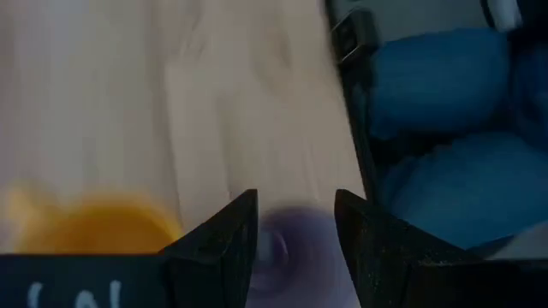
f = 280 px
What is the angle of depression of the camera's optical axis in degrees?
69
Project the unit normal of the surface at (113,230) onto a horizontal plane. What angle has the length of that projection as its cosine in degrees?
88
